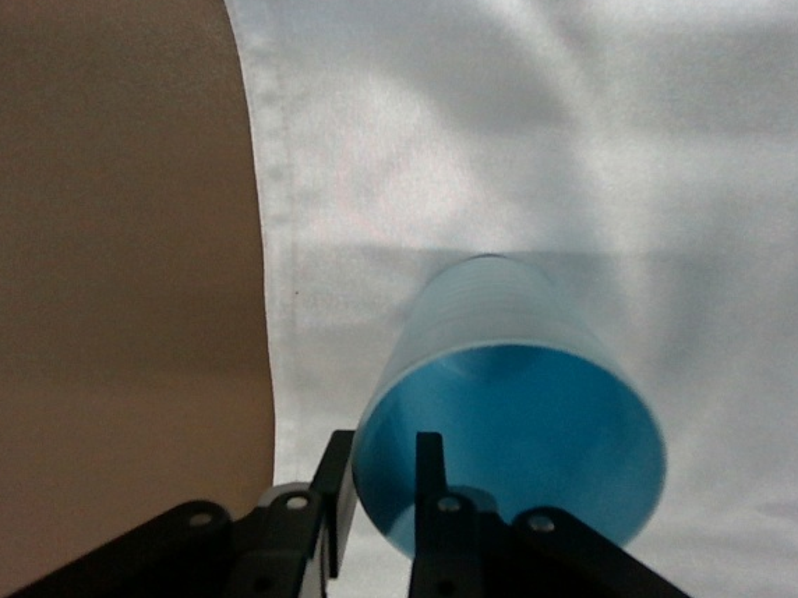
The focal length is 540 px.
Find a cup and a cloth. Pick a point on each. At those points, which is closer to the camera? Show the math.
Cup: pixel (495, 367), depth ≈ 21.2 cm
Cloth: pixel (617, 112), depth ≈ 17.5 cm
Comparison: 17.5 < 21.2
Answer: cloth
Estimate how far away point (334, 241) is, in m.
0.201
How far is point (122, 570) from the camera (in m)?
0.094
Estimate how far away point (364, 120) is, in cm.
18.3
